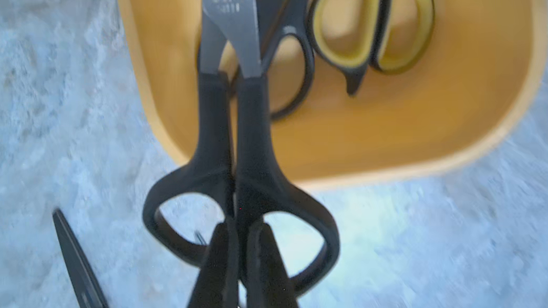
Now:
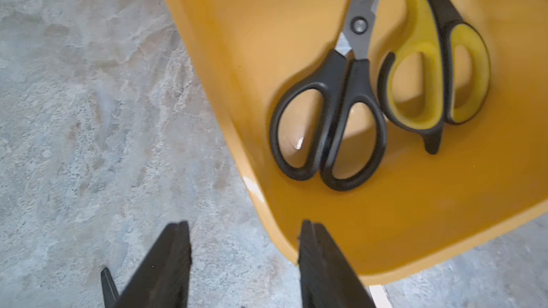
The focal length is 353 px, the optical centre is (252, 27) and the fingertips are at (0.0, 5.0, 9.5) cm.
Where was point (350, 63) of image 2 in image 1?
out of view
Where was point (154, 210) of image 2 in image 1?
[100, 149]
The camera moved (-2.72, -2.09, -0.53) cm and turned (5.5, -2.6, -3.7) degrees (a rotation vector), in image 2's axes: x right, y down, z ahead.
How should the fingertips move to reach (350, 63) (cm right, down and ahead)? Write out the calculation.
In image 1: out of view, so can't triangulate
Estimated depth ≈ 20.6 cm
Right of the camera = (x - centre x) × depth / focal length = (350 - 252) × 20.6 / 353 = 5.7 cm
Down from the camera = (y - centre y) × depth / focal length = (63 - 27) × 20.6 / 353 = 2.1 cm
Offset = (right, down, depth) - fingertips = (5.7, 2.1, 20.6) - (0.0, 5.0, 9.5) = (5.7, -2.9, 11.1) cm
Would the fingertips close on that exact spot? no
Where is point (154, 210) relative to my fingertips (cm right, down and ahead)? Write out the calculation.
In image 1: (100, 149)
Lens distortion: small
Corrected for the turn = (100, 149) rotated by (-5.5, 2.6, 3.7) degrees = (105, 176)
Parallax in x = 105 - 154 = -49 px
Pixels from centre = 105 - 252 = -147 px
Depth = (focal length × move right - pixels from centre × move ahead) / parallax = (353 × (-2.72) - (-147) × (-0.53)) / (-49) = (-960.16 - 77.91) / (-49) = -1038.07 / (-49) = 21.2 cm
Right of the camera ≈ -5.9 cm
Down from the camera ≈ 10.3 cm
Offset = (right, down, depth) - fingertips = (-5.9, 10.3, 21.2) - (0.0, 5.0, 9.5) = (-5.9, 5.3, 11.7) cm
Would the fingertips close on that exact spot? no
